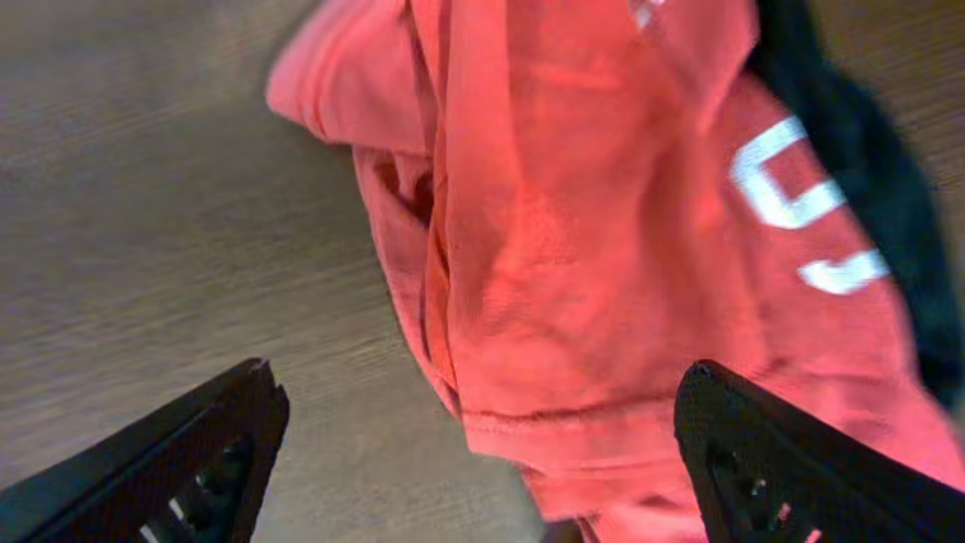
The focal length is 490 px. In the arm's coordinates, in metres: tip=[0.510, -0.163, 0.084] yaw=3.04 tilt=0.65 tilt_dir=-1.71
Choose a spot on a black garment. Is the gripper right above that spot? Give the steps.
Black garment: pixel (863, 153)
Where the gripper would land: (472, 422)
Offset right in the image ≈ 0.119 m
Offset up in the image ≈ 0.081 m
Image right, in the arm's axes = (cos(yaw), sin(yaw)) = (cos(3.04), sin(3.04)) = (-0.995, 0.101)
Image up, in the arm's axes = (-sin(yaw), cos(yaw)) = (-0.101, -0.995)
Move = offset right × image right + offset up × image up = 0.119 × (-0.995, 0.101) + 0.081 × (-0.101, -0.995) = (-0.127, -0.069) m
Target = tip + move = (0.510, -0.163) + (-0.127, -0.069) = (0.383, -0.232) m
Distance to move = √((-0.127)² + (-0.069)²) = 0.145 m
Lined up (within 0.02 m)? 0.145 ≥ 0.02, so no
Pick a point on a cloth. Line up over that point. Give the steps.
Cloth: pixel (618, 234)
Where the gripper would land: (472, 422)
Offset right in the image ≈ 0.044 m
Offset up in the image ≈ 0.056 m
Image right, in the arm's axes = (cos(yaw), sin(yaw)) = (cos(3.04), sin(3.04)) = (-0.995, 0.101)
Image up, in the arm's axes = (-sin(yaw), cos(yaw)) = (-0.101, -0.995)
Move = offset right × image right + offset up × image up = 0.044 × (-0.995, 0.101) + 0.056 × (-0.101, -0.995) = (-0.049, -0.051) m
Target = tip + move = (0.510, -0.163) + (-0.049, -0.051) = (0.461, -0.214) m
Distance to move = √((-0.049)² + (-0.051)²) = 0.071 m
Lined up already (within 0.02 m)? 0.071 ≥ 0.02, so no
